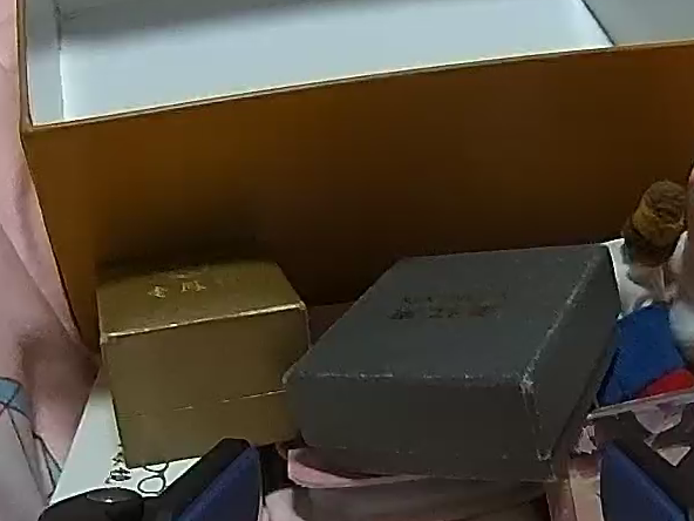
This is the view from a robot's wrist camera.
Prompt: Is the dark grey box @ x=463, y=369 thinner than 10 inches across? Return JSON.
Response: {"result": true}

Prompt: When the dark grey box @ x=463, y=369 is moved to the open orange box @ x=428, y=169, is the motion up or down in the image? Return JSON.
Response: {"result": "up"}

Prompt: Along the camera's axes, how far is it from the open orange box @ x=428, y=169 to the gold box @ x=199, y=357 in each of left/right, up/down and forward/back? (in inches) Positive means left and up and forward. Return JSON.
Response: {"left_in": 2.7, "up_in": -2.3, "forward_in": -1.4}

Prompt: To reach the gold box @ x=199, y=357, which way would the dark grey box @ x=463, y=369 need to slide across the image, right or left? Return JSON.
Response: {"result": "left"}

